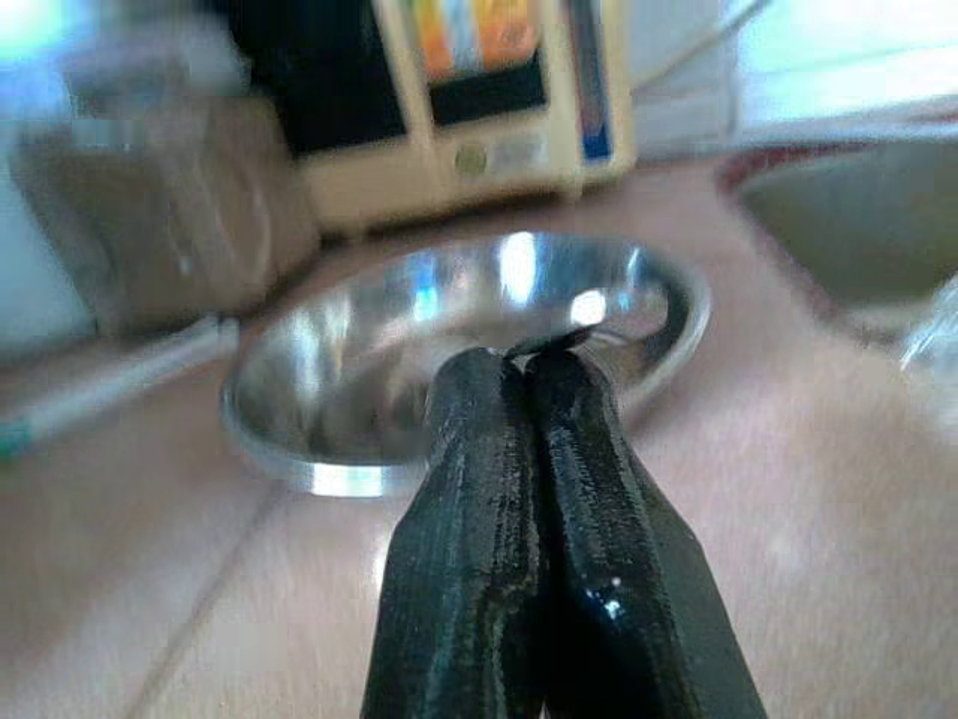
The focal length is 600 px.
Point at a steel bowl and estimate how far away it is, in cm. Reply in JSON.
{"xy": [324, 397], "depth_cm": 21.6}
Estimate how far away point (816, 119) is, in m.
0.475
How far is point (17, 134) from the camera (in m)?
0.285
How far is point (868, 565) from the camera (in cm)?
12.8
